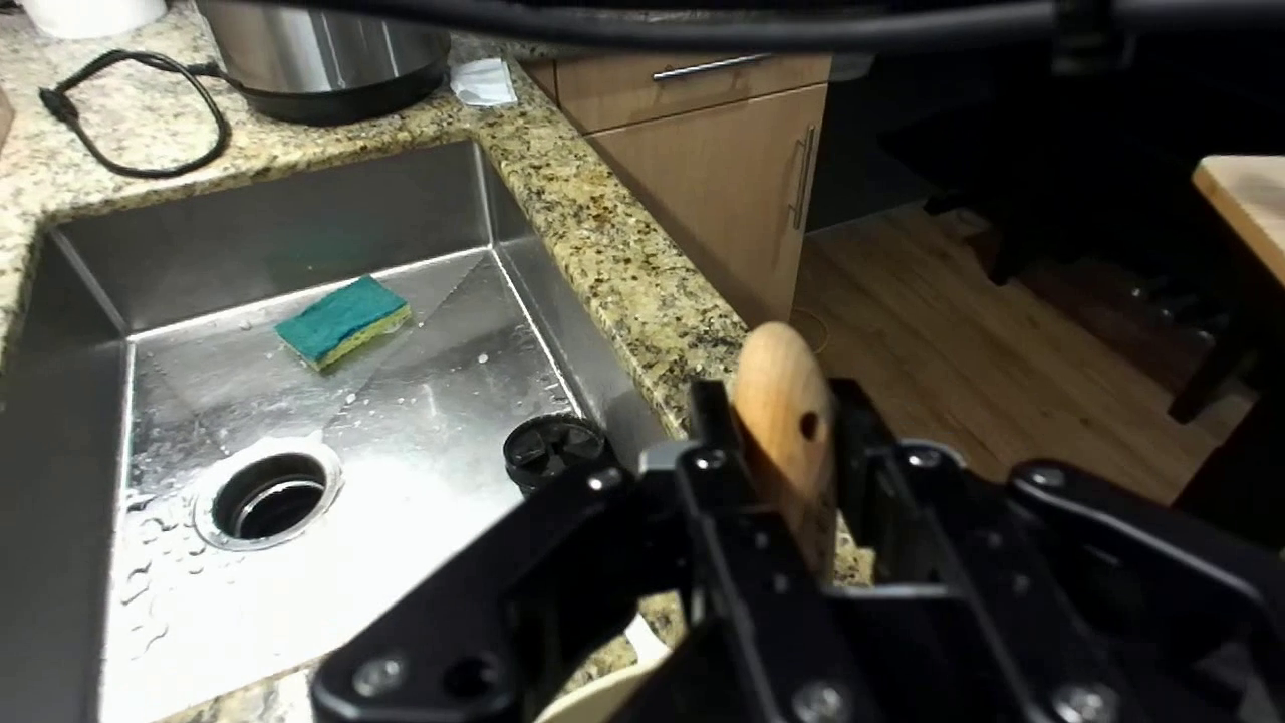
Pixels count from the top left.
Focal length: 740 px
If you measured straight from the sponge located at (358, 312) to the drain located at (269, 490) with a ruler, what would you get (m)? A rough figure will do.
0.20 meters.

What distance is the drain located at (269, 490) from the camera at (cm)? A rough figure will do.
64 centimeters.

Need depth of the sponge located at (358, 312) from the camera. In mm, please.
747 millimeters.

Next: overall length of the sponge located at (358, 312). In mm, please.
111 millimeters.

